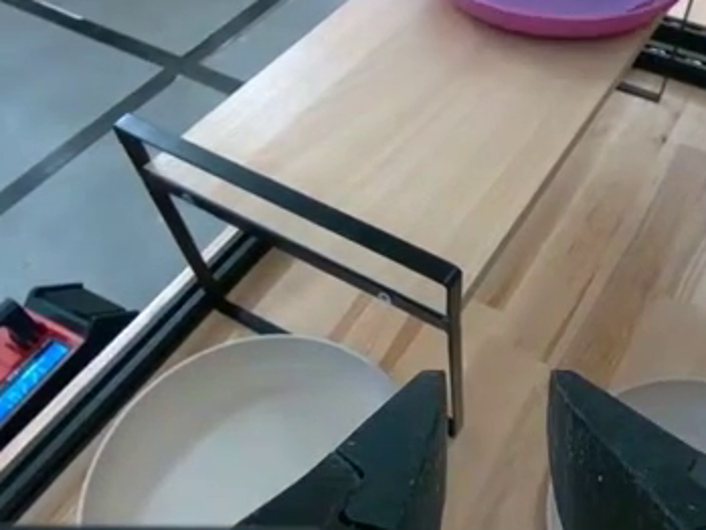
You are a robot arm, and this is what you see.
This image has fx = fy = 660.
1. Approach-axis distance from fingertips to the white plate at (249,411), please.
1: 60.9 centimetres
2: 12.9 centimetres
3: 28.0 centimetres
3
2. Relative to where the hand is now, is the white plate at (249,411) left or right?
1: left
2: right
1
3. up or down in the cam view to aim at the white plate at (249,411)
1: up
2: down
2
